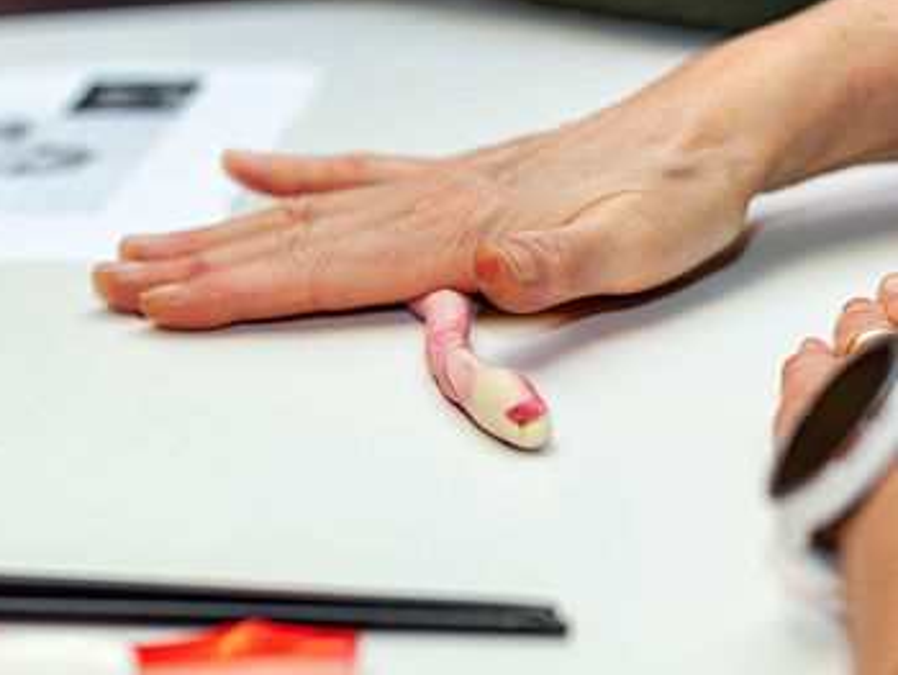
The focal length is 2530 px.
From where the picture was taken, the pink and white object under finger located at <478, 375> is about 23 inches away.
